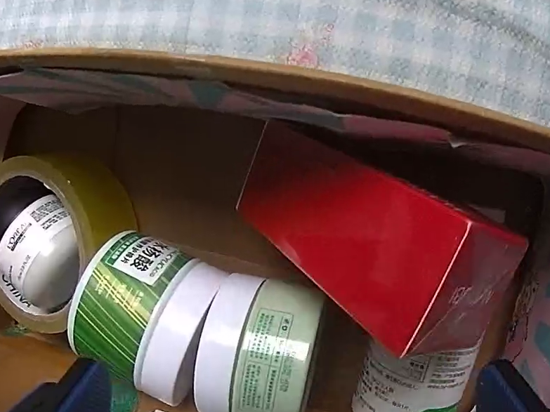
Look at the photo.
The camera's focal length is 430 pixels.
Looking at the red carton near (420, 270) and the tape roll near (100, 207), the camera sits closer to the red carton.
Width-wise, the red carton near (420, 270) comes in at 4.3 cm.
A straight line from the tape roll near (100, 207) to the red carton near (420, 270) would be 14.9 cm long.
